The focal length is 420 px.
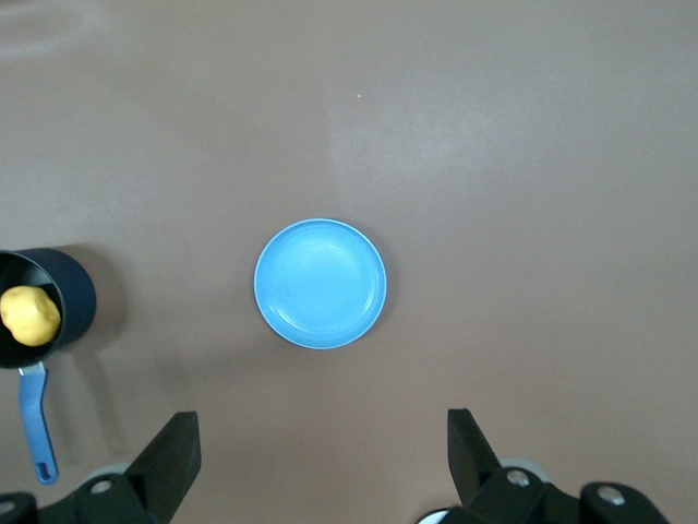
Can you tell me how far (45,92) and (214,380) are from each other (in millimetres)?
502

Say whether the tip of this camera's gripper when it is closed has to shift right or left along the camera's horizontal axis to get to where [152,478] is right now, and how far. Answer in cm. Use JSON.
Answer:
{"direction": "left", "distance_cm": 4.4}

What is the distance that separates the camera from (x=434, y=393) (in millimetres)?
668

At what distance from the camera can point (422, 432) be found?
678mm

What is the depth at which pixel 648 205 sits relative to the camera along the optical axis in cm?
62.0

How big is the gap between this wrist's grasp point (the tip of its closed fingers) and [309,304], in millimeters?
480

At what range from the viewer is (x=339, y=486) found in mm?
695

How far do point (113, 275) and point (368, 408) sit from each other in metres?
0.45

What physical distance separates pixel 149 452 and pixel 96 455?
737 mm

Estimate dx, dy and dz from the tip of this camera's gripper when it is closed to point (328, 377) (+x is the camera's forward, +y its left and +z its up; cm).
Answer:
(50.4, 2.5, -12.0)

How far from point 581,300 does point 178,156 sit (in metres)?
0.65

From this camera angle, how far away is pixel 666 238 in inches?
24.63

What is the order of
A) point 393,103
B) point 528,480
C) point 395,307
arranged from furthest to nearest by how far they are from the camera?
point 395,307
point 393,103
point 528,480

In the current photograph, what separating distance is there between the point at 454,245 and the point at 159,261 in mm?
451

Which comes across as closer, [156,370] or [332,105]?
[332,105]

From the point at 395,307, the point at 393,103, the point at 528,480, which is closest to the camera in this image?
the point at 528,480

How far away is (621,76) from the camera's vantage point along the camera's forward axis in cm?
59.7

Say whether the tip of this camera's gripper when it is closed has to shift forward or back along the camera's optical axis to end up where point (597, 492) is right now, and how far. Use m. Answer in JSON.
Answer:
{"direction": "back", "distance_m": 0.067}

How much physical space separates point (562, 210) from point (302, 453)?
558 millimetres

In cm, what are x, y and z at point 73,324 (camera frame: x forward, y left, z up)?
(60.7, 40.3, -8.8)

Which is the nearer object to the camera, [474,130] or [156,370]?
[474,130]

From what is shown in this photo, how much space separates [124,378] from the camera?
2.224 ft

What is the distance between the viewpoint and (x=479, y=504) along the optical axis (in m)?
0.09

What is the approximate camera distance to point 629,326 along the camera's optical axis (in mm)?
646

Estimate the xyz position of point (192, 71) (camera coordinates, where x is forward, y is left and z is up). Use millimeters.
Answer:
(609, 231, 279)

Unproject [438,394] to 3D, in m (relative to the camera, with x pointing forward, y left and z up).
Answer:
(0.668, -0.139, -0.207)

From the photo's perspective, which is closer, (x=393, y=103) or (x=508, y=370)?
(x=393, y=103)
